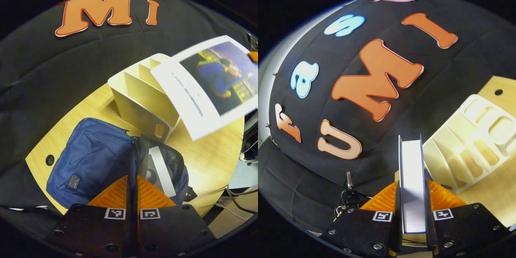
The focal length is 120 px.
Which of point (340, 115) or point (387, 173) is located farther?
point (387, 173)

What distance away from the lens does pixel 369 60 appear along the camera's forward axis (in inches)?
16.24

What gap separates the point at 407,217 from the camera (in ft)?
0.303

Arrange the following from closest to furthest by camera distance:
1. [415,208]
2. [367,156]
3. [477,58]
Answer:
[415,208] < [477,58] < [367,156]

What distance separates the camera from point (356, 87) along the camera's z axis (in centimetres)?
47.8

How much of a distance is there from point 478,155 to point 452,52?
554 millimetres

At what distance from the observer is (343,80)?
0.459 metres

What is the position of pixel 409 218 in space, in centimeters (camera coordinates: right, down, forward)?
(1.9, 11.4, 9.1)

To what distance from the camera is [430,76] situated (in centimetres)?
44.7

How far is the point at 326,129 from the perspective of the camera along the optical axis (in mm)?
599

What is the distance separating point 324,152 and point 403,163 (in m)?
0.710

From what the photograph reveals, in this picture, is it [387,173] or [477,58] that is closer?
[477,58]

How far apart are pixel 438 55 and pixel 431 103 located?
0.916ft

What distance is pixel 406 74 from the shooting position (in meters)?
0.445

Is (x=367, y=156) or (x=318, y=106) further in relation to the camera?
(x=367, y=156)

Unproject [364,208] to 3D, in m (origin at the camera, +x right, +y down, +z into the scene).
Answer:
(-0.024, 0.077, 0.076)

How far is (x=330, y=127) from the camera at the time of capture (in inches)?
23.33

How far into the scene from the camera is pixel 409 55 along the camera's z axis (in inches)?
15.57

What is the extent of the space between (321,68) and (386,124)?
48.6 cm

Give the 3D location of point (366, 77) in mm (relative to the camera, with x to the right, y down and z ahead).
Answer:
(-101, -251, 456)

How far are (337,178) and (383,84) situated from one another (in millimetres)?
783

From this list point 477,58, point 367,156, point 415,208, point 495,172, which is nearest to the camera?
point 415,208

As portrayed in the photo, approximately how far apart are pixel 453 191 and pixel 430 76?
0.591m
